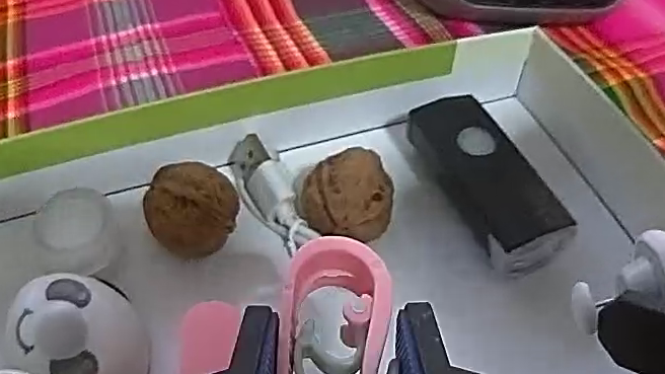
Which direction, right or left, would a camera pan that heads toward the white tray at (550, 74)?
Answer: Right.
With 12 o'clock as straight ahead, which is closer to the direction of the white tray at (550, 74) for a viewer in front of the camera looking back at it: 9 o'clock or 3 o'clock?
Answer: 9 o'clock.
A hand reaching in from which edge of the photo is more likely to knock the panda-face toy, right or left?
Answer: Left.
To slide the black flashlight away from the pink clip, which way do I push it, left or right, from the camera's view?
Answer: Right.
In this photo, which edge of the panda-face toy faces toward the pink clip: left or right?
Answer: Right.
